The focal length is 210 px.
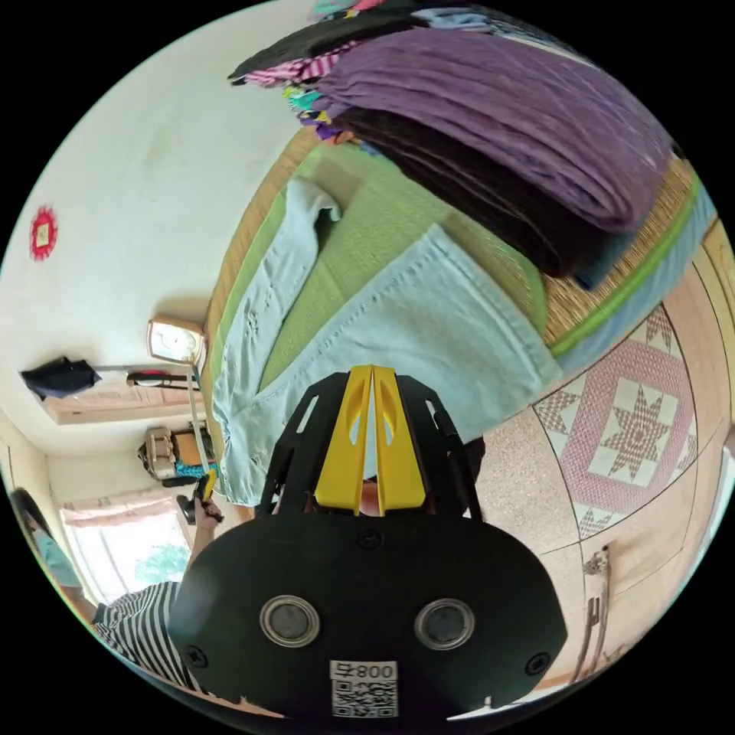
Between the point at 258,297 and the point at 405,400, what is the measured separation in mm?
512

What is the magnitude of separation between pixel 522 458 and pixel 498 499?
0.175 meters

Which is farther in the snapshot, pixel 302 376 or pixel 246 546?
pixel 302 376

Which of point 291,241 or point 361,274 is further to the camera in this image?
point 291,241

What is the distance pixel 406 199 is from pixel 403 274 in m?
0.107

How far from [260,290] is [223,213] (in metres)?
0.466

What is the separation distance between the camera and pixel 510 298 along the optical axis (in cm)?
15.7

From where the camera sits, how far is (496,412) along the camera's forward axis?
17.2cm

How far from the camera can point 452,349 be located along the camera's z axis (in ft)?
0.636

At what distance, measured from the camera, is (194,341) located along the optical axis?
0.883 m

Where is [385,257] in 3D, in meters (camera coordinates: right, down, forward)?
(0.020, -0.141, 0.238)

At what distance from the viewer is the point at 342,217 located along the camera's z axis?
0.280m

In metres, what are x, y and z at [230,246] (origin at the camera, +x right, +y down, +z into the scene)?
(-0.553, -0.507, 0.658)

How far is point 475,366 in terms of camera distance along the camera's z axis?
0.591 feet

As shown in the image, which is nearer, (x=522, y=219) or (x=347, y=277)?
(x=522, y=219)

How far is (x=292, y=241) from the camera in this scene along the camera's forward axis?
36.8 cm

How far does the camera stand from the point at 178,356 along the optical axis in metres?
0.908

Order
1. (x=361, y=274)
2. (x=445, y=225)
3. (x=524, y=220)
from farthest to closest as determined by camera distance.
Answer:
(x=361, y=274) → (x=445, y=225) → (x=524, y=220)

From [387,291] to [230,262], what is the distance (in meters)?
0.748

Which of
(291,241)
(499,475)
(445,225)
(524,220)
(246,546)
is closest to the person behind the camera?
(246,546)

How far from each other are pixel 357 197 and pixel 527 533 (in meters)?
1.039

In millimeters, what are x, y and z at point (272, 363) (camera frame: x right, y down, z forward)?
(-205, -23, 426)

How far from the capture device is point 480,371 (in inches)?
6.98
